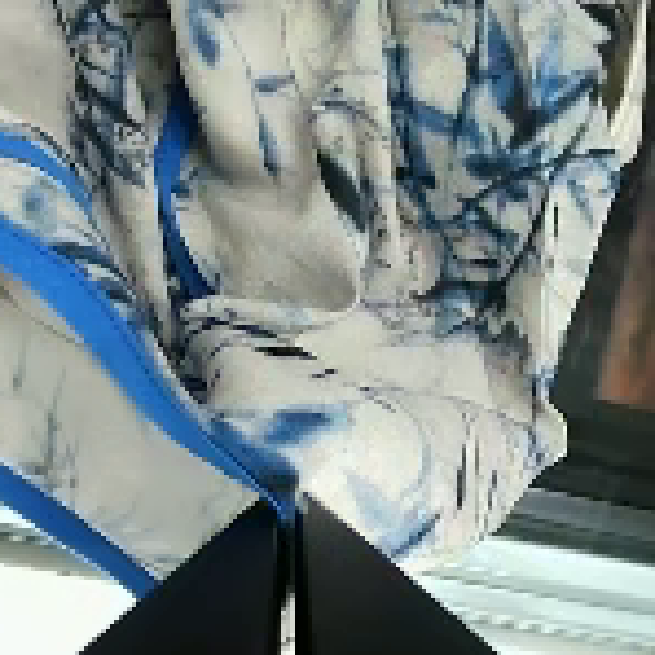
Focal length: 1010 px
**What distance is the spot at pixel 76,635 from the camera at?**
Roughly 47.5 cm

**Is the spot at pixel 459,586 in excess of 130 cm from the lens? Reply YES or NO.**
NO

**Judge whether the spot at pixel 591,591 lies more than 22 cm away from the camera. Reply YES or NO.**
YES

